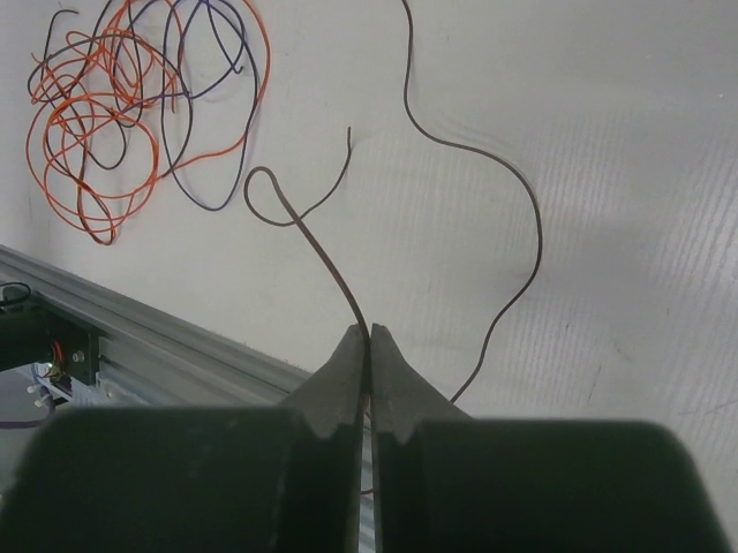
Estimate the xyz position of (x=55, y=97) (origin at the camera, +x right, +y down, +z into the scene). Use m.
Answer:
(-0.324, -0.191, 0.459)

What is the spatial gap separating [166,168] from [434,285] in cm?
26.3

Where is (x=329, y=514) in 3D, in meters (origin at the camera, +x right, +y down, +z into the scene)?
(-0.005, 0.027, 0.053)

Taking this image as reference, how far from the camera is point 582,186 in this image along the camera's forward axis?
231mm

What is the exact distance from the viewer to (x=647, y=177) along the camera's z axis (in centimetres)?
21.6

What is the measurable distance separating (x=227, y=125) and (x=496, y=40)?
208mm

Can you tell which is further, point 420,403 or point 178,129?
point 178,129

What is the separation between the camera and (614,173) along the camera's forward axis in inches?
8.78

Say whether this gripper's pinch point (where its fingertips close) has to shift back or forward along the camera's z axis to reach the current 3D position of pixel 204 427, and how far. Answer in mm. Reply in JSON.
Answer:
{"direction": "back", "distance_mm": 117}

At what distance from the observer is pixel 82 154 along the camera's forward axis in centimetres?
45.3

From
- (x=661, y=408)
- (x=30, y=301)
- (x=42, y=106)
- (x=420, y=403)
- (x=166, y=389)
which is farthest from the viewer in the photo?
(x=30, y=301)

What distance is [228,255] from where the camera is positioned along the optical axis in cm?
36.9

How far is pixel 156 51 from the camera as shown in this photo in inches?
14.24

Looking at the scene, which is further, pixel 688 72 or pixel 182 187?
pixel 182 187

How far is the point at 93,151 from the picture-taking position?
0.442 metres

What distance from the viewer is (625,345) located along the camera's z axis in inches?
9.16

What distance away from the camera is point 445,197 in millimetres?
269

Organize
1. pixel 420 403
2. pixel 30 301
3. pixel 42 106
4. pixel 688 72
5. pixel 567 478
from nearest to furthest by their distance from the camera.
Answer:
1. pixel 567 478
2. pixel 420 403
3. pixel 688 72
4. pixel 42 106
5. pixel 30 301

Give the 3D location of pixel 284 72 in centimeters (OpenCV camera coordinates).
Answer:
(-6.0, -14.7, 31.3)

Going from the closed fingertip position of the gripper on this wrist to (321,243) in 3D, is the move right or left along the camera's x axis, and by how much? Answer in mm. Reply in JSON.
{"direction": "left", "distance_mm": 34}

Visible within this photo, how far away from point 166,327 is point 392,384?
39.3 cm

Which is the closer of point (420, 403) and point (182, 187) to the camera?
point (420, 403)

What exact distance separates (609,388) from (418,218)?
14.4 centimetres

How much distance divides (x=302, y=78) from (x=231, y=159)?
3.47 inches

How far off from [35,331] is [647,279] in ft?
1.941

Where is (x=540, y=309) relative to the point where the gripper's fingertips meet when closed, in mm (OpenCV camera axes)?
(97, -3, 102)

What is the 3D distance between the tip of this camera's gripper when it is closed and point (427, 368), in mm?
154
